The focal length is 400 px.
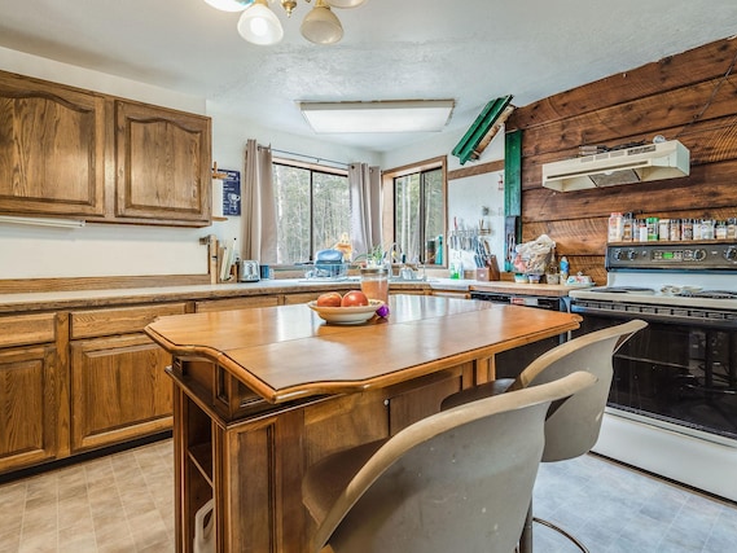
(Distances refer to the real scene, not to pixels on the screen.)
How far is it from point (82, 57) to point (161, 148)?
0.69 m

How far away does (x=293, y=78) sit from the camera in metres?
2.89

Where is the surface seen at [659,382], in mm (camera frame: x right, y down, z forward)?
(1554, 566, 2112)

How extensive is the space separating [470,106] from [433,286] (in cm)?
159

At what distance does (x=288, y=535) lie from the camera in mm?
1060

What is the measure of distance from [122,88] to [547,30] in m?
2.87

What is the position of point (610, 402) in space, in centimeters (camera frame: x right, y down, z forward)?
(140, 73, 230)

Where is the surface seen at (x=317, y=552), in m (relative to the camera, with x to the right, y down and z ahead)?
(-0.09, 0.47, 0.68)

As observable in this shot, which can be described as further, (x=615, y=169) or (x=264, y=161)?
(x=264, y=161)

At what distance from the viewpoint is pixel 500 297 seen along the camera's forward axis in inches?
116

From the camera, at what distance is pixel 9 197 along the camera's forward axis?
2.33 metres

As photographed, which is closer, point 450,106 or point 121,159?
point 121,159

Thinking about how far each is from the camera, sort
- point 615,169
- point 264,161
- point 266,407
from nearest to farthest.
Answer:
point 266,407, point 615,169, point 264,161

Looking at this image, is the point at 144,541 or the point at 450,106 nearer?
the point at 144,541

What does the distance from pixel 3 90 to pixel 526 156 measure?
11.9 feet

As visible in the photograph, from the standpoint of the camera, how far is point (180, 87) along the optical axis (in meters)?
3.06

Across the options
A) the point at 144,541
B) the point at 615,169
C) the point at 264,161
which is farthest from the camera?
the point at 264,161

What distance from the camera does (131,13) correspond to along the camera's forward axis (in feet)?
7.05

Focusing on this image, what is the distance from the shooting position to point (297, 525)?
3.53 ft

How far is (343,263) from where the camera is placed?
4170 mm

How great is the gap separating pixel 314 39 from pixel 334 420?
1.50 metres

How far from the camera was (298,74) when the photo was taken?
2.84 metres

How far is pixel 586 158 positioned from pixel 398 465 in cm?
269
